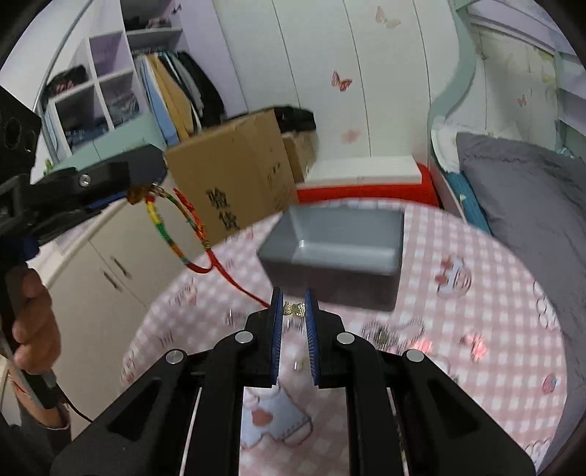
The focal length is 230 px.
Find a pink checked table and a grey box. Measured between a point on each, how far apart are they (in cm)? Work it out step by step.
Pink checked table: pixel (476, 293), depth ≈ 18.6 cm
Grey box: pixel (330, 253), depth ≈ 29.8 cm
Gap in the image plane ≈ 16.3 cm
Depth gap = 29.8 − 18.6 = 11.2 cm
Straight-line distance = √(gap in the image plane² + depth gap²) = √(16.3² + 11.2²) = 19.8 cm
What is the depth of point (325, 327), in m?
0.081
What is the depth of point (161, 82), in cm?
79.9
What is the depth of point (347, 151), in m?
1.335
